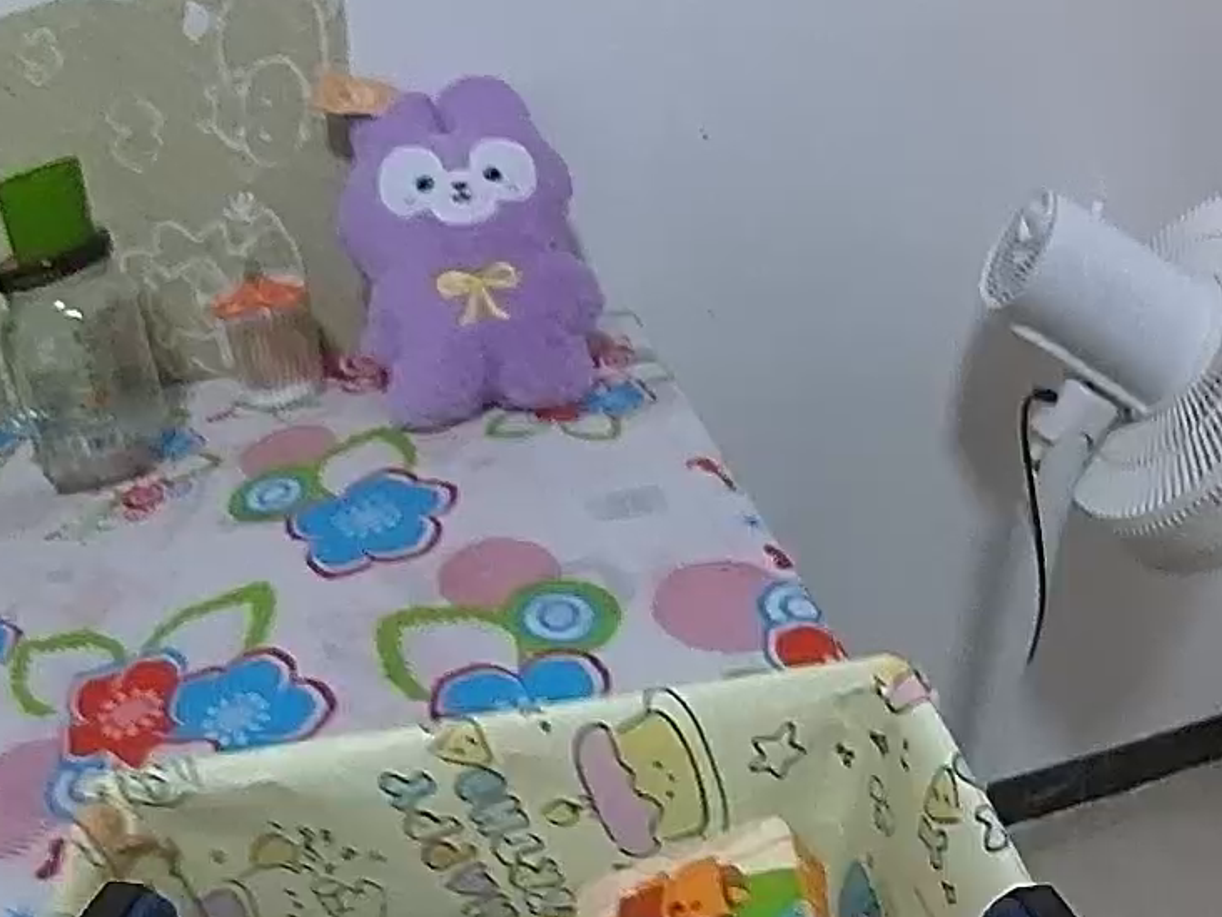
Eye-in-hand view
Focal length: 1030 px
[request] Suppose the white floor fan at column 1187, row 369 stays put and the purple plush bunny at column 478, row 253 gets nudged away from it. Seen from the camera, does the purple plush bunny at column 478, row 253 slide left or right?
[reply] Left.
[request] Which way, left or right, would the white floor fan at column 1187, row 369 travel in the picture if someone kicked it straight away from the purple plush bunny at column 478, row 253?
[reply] Right.
